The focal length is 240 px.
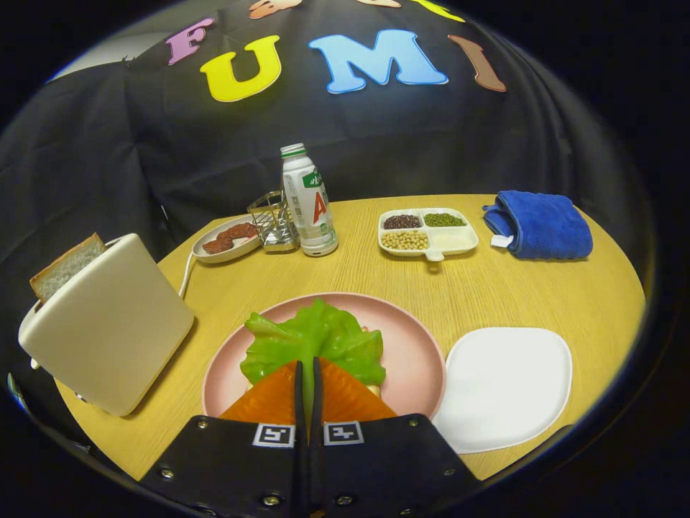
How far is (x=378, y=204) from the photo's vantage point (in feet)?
1.835

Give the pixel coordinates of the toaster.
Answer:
[113,334]

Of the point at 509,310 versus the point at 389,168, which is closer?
the point at 509,310

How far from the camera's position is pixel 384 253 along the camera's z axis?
365mm

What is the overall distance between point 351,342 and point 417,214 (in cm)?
34.3

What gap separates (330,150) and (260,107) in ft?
0.969

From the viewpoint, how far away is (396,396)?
15.2 centimetres

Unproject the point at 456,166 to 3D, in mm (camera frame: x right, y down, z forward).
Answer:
(337, -311, 592)

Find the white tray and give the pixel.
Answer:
(504, 385)

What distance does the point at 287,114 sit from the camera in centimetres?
57.8

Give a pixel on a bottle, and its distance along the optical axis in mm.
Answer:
(309,201), 340 mm

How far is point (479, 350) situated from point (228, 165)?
886mm

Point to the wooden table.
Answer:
(534, 288)

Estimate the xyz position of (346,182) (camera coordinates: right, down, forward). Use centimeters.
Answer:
(0.9, -26.6, 68.2)

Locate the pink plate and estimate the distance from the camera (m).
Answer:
[411, 338], 0.193 m

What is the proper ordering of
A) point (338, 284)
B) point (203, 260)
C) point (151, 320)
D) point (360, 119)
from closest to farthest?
point (151, 320) → point (338, 284) → point (203, 260) → point (360, 119)

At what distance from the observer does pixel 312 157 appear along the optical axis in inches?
25.61

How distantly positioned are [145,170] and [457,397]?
131.1cm

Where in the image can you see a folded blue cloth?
(540, 224)

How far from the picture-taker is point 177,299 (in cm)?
24.2

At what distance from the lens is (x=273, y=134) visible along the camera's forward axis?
62.4 cm

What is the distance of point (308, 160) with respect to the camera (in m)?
0.323

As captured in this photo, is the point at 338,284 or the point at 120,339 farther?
the point at 338,284
